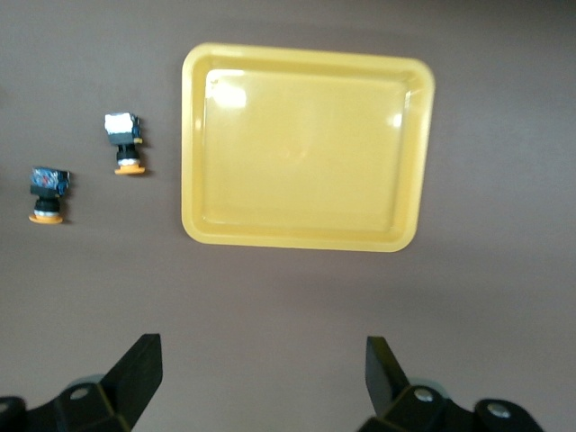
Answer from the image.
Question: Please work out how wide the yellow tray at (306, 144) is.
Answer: 33.9 cm

